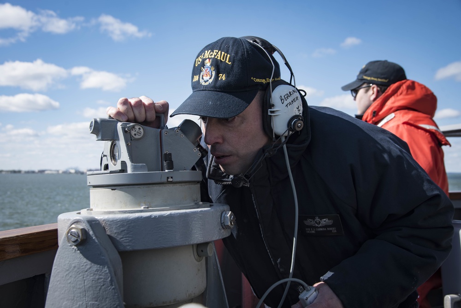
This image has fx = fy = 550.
Q: Could you estimate how far point (317, 250) is from the camera, in metres? Round it. Just the number.
A: 1.17
Q: Distance between the embroidered name tape seen at (320, 225) and the navy blue ball cap seen at (228, 78) please
Measure in metres. Round it. Just the number.
A: 0.36
Q: I'd like the distance from the camera to the embroidered name tape. Measure in metres. Round it. Just the number.
A: 1.14
Q: Which is the far one, the orange float coat or the headset seen at (275, 109)?
A: orange float coat
Q: From this vantage point, how far off is the ear cup, in metres? Round it. Just the number.
A: 1.12
Q: What's the depth of the cap brim seen at (215, 103) in this frame, in metres? Round it. Just the number.
A: 1.08
